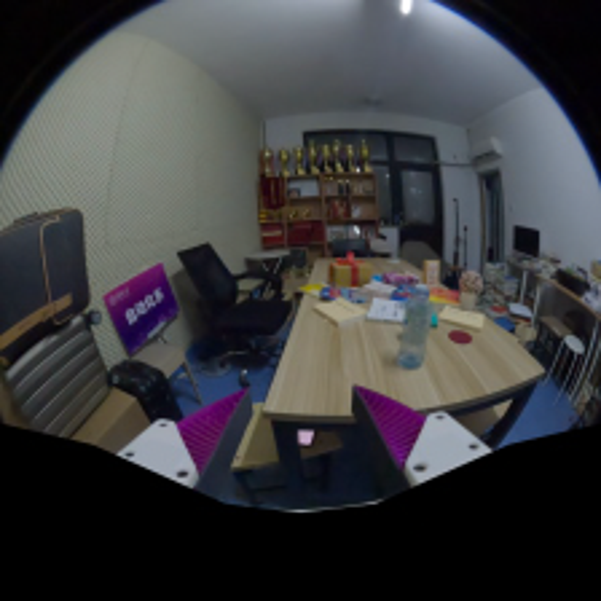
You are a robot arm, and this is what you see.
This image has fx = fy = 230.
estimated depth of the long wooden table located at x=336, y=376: 21.9 in.
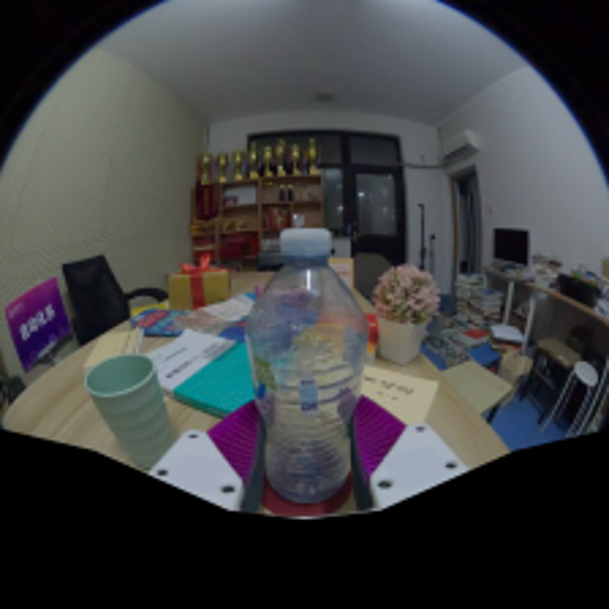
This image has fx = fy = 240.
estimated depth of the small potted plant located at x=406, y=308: 14.2 in.
